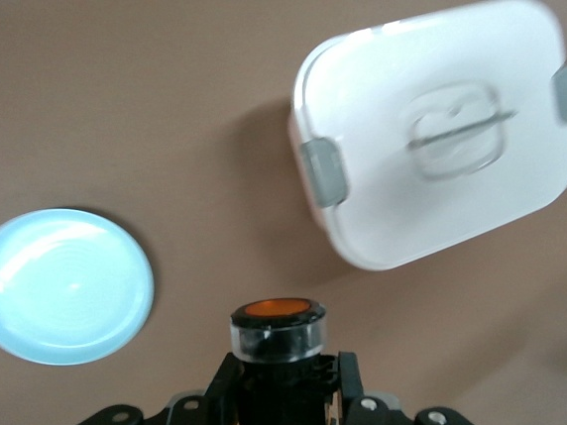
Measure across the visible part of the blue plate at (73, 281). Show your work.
Actual span ≈ 18.4 cm
Edge pixels: (73, 210), (73, 364)
Span in pixels = 364 − 210 = 154 px
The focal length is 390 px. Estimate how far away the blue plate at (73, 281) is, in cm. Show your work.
Distance from the camera = focal length × actual span ÷ span in pixels = 390 × 18.4 ÷ 154 = 46.6 cm
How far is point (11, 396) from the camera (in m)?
0.456
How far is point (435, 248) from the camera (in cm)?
42.4
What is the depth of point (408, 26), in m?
0.374
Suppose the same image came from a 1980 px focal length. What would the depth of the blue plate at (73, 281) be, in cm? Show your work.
Distance from the camera = focal length × actual span ÷ span in pixels = 1980 × 18.4 ÷ 154 = 236.6 cm
